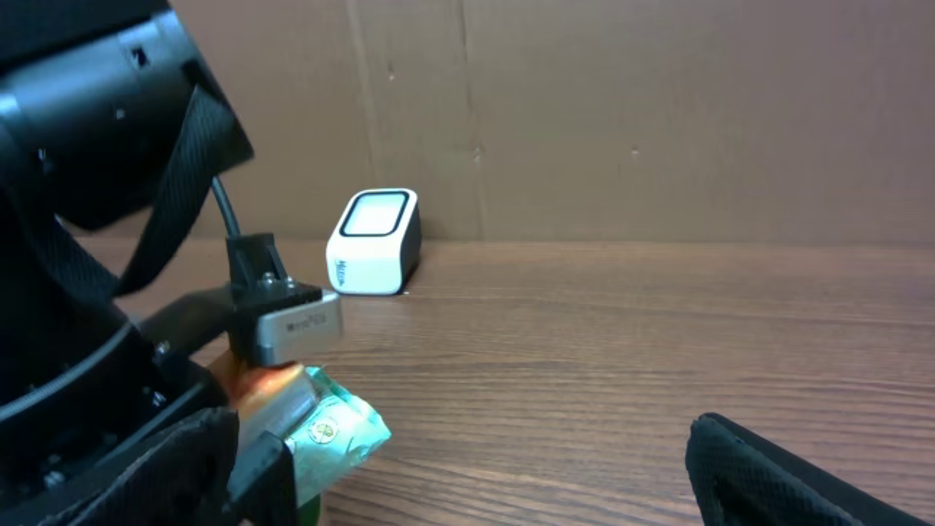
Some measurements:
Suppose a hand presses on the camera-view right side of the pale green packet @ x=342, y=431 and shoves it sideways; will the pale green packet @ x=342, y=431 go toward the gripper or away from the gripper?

away from the gripper

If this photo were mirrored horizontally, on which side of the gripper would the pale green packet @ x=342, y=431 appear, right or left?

right

